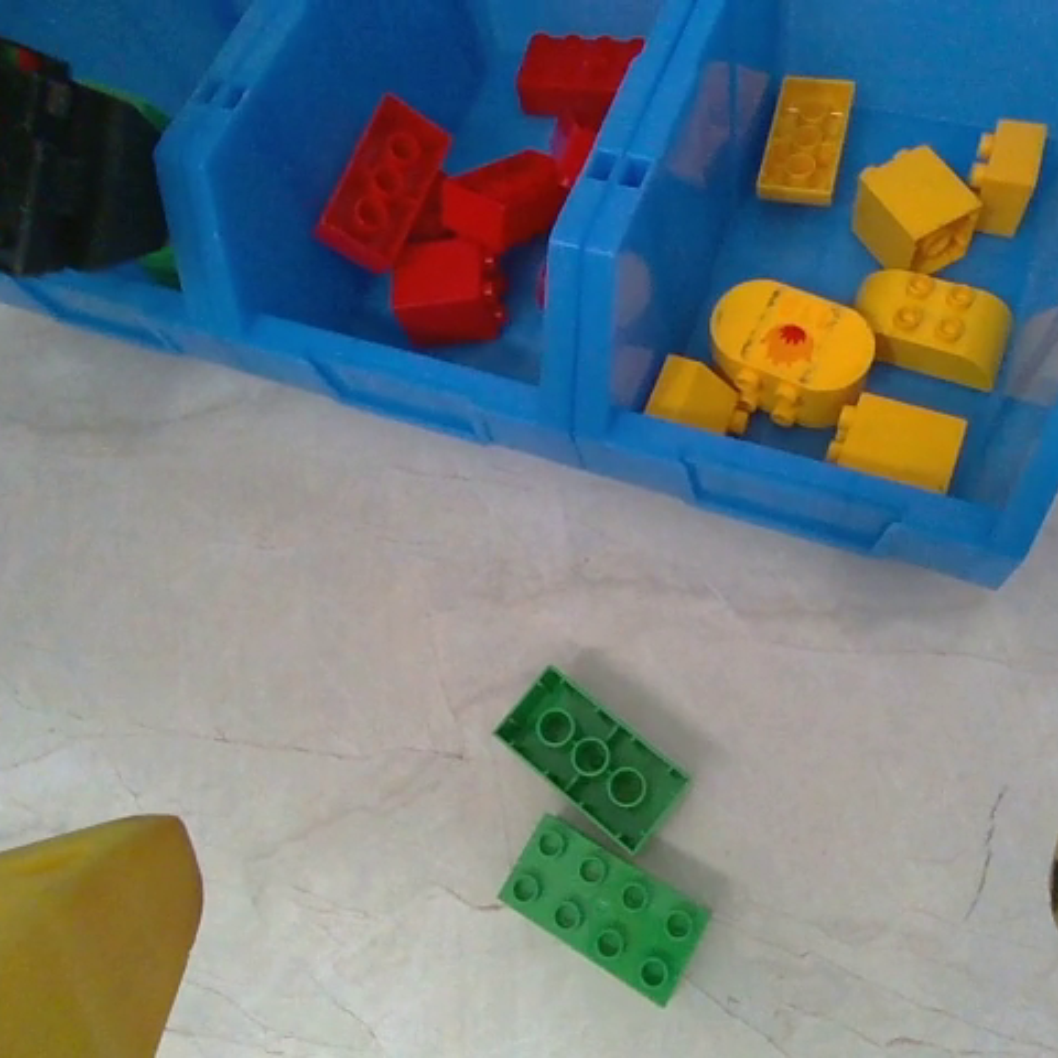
If a robot sorting these two by position mixed up its rule and ordered them left-to-right instead of right-to-left, which comes first, the green lego located at (631, 924) or the yellow brick located at (799, 175)?
Options: the green lego | the yellow brick
Answer: the green lego
A vertical partition drawn in the image halfway between the green lego located at (631, 924) and the yellow brick located at (799, 175) splits the picture in two. Which part holds the yellow brick located at (799, 175): right or left?
Options: right | left
Answer: right
If you index the photo as a matrix with rows counted from the top, does the green lego located at (631, 924) sit in a later row than the yellow brick located at (799, 175)?
Options: yes | no
Answer: yes
